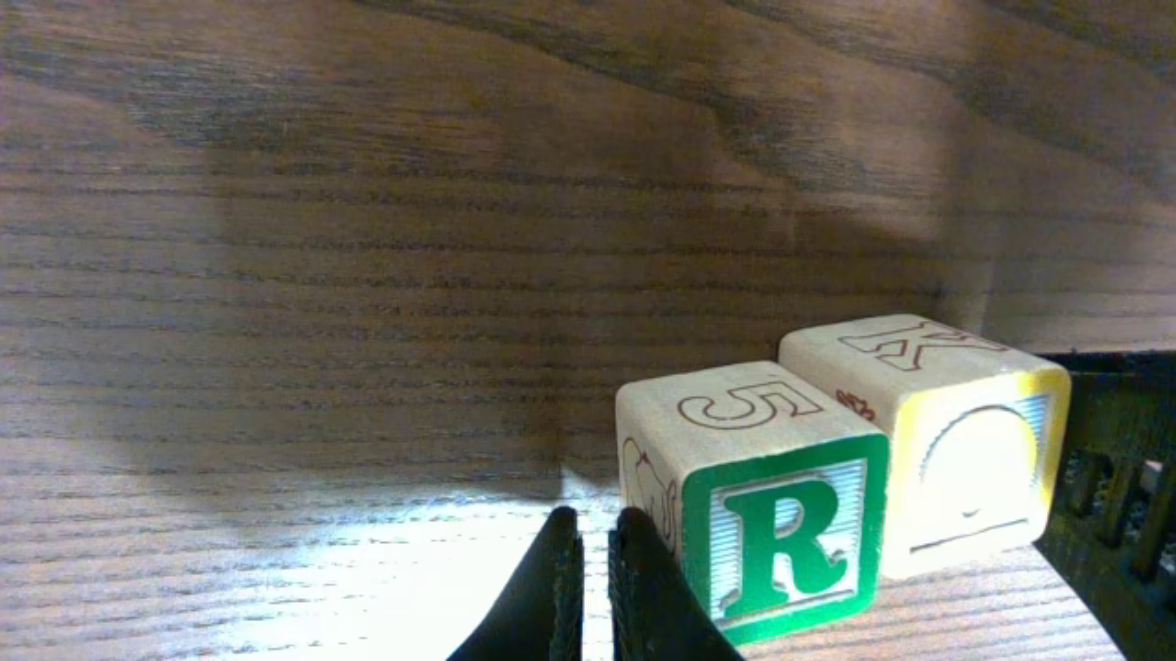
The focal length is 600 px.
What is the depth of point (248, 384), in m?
0.09
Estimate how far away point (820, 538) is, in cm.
8.1
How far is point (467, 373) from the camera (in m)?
0.09
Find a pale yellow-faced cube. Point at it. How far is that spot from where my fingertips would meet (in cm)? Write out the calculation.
Where the fingertips would meet: at (586, 542), depth: about 9.5 cm
Pale yellow-faced cube: at (965, 401), depth: about 8.3 cm
Forward = object depth - fingertip depth = 8.3 - 9.5 = -1.2 cm
Right of the fingertips: about 5.3 cm
Down from the fingertips: about -2.4 cm
Total distance = sqrt(forward^2 + right^2 + down^2) = sqrt((-1.2)^2 + 5.3^2 + (-2.4)^2) = 5.9 cm
